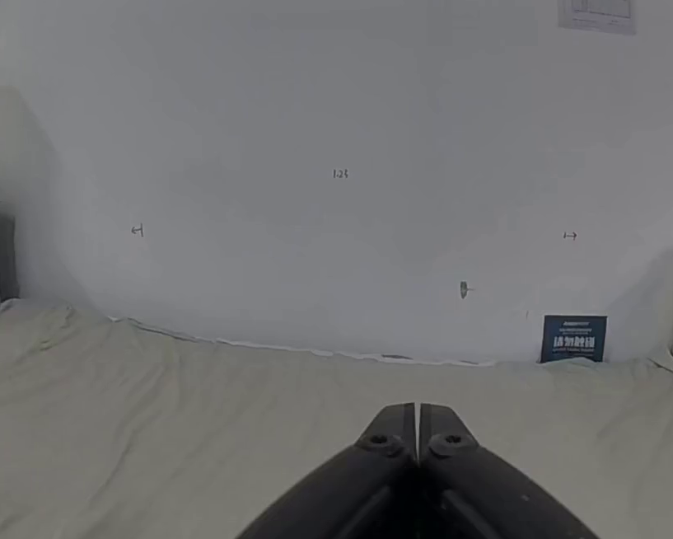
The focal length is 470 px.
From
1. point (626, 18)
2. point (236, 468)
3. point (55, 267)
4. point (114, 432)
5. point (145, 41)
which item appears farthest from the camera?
point (55, 267)

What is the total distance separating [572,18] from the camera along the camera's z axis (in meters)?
0.999

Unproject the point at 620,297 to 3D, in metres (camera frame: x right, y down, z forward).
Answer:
(0.757, 0.094, 1.103)

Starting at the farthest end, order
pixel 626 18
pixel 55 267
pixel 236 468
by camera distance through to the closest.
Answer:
pixel 55 267, pixel 626 18, pixel 236 468

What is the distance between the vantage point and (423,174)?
3.836ft

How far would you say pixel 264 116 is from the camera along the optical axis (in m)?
1.238

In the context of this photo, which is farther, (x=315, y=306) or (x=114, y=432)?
(x=315, y=306)

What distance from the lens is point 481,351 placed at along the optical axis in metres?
1.215

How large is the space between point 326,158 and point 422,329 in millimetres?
522

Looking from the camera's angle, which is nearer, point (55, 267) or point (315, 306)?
point (315, 306)

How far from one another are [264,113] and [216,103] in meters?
0.158

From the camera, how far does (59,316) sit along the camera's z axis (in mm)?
1292

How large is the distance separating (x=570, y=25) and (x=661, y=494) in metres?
1.112

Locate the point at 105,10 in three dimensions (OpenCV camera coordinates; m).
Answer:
(-0.820, -0.819, 1.306)

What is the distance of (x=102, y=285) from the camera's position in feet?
4.819

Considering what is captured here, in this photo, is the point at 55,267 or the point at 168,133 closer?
the point at 168,133

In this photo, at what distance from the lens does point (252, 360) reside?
1.149 m

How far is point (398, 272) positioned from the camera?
1.229 metres

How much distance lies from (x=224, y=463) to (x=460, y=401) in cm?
49.2

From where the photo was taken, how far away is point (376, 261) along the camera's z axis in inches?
48.72

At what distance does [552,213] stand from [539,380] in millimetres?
432

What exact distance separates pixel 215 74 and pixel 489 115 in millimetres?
782

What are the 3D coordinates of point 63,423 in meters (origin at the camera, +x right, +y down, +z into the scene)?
(-0.502, 0.286, 0.748)
